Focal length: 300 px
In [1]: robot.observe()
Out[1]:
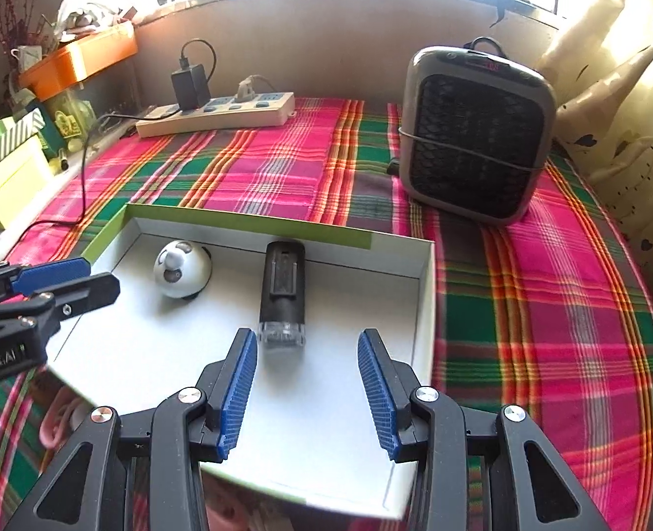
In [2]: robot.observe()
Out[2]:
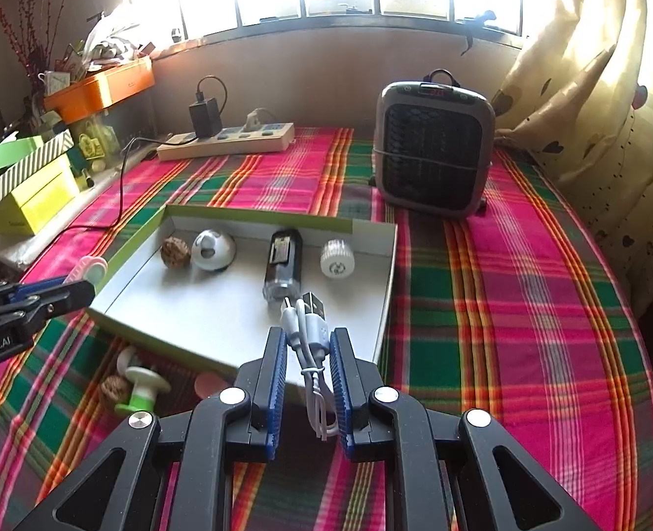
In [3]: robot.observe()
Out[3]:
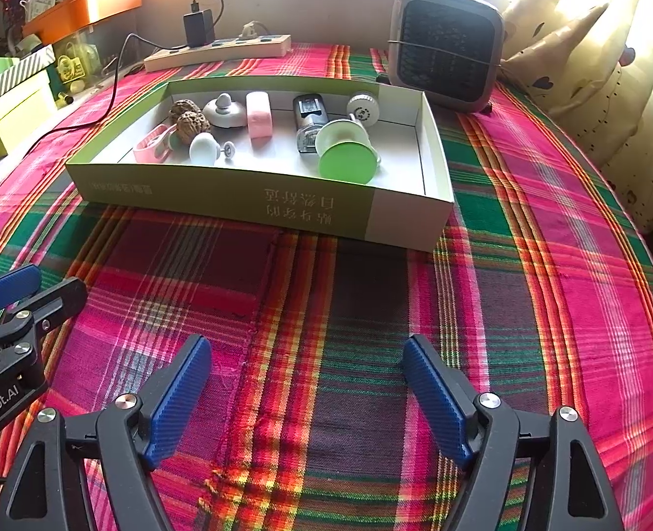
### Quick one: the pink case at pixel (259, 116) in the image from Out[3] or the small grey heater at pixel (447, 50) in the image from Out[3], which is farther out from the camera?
small grey heater

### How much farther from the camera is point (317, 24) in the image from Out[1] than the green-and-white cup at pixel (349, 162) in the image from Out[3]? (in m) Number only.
0.219

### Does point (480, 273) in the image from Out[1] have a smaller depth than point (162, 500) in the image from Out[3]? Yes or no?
No

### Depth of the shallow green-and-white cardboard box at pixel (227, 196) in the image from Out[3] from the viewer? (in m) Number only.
0.145

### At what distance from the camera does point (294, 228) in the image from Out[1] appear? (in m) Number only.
0.190

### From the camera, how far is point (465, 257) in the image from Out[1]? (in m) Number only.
0.211

